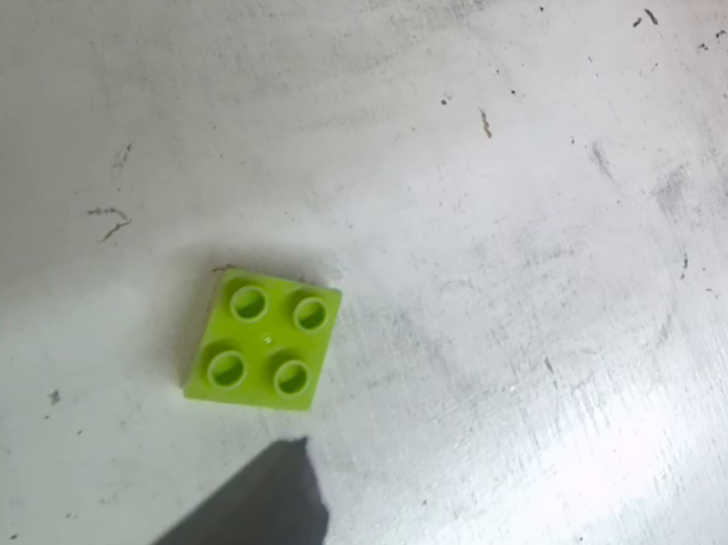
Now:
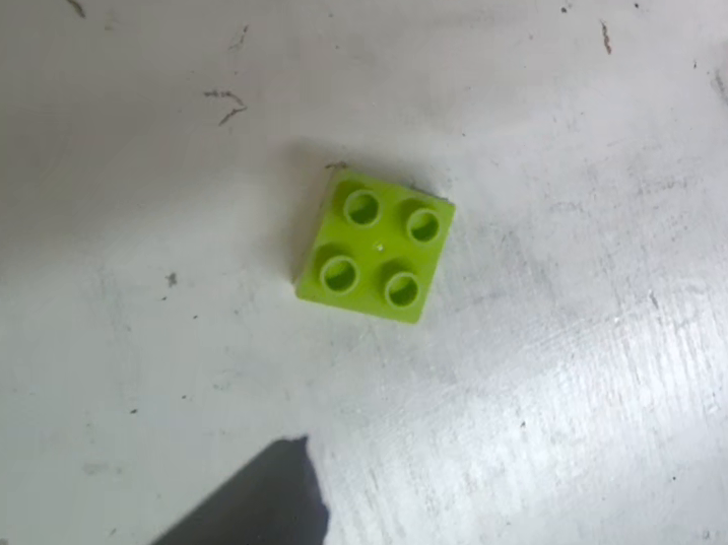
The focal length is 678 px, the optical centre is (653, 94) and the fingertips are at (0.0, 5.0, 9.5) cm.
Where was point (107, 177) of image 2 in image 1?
out of view
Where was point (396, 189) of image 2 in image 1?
[284, 283]
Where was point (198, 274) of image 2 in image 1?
[82, 389]
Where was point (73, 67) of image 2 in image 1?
out of view
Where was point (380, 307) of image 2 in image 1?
[270, 397]
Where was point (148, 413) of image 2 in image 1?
[29, 537]
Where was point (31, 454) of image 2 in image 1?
out of view
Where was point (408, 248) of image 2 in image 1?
[296, 337]
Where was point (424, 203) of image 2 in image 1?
[312, 293]
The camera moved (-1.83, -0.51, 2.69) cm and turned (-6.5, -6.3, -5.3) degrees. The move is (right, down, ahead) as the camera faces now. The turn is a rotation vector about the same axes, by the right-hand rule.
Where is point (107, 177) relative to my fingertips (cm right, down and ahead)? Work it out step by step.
In image 1: out of view, so can't triangulate
Depth ≈ 16.7 cm
Right of the camera ≈ -13.5 cm
Down from the camera ≈ 1.9 cm
Offset = (right, down, depth) - fingertips = (-13.5, 1.9, 16.7) - (0.0, 5.0, 9.5) = (-13.5, -3.1, 7.2) cm
Between the fingers? no
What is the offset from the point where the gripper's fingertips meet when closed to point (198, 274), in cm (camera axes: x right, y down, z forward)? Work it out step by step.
In image 1: (82, 389)
Lens distortion: small, but non-square pixels can throw off triangulation
Depth ≈ 17.5 cm
Right of the camera ≈ -11.8 cm
Down from the camera ≈ 4.4 cm
Offset = (right, down, depth) - fingertips = (-11.8, 4.4, 17.5) - (0.0, 5.0, 9.5) = (-11.8, -0.6, 8.0) cm
Between the fingers? no
